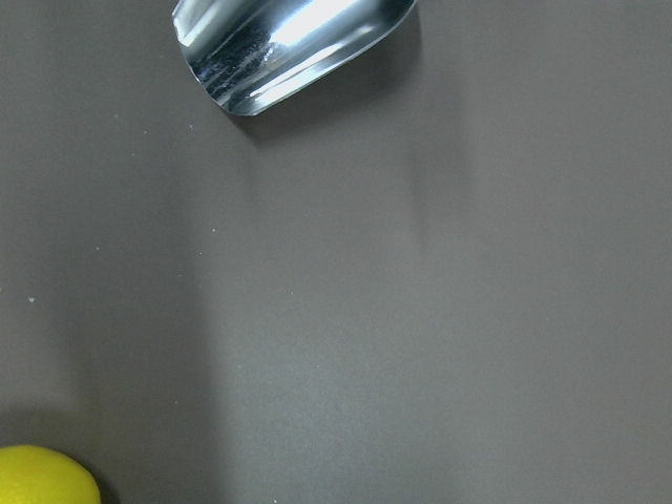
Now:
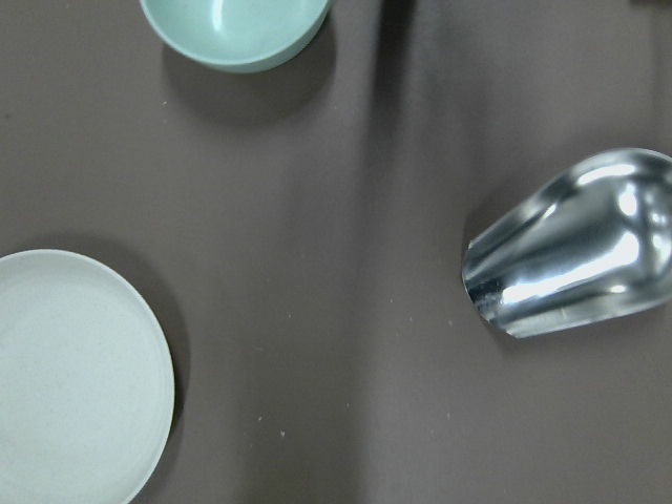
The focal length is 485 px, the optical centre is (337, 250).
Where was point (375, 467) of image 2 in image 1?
[140, 256]
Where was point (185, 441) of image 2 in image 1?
out of view
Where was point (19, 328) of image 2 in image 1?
out of view
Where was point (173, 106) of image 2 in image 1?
out of view
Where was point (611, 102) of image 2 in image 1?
out of view
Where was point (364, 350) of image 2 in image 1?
[86, 139]
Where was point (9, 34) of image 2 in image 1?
out of view
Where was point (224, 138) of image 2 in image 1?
out of view
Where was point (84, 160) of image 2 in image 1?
out of view
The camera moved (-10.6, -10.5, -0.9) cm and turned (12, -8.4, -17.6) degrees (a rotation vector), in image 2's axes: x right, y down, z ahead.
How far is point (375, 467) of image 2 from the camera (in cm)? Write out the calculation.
Same point in image 1: (140, 256)
Lens distortion: small
With the camera's turn undone = (140, 256) rotated by (-12, 8.4, 17.6) degrees = (208, 307)
Shift in x = 208 - 375 = -167 px
Pixels from centre = 208 - 337 = -129 px
Depth = (focal length × move right - pixels from centre × move ahead) / shift = (485 × (-10.6) - (-129) × (-0.9)) / (-167) = (-5141 - 116.1) / (-167) = -5257.1 / (-167) = 31.5 cm
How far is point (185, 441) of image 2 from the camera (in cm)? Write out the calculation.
Same point in image 1: out of view, so can't triangulate
Depth ≈ 32.9 cm
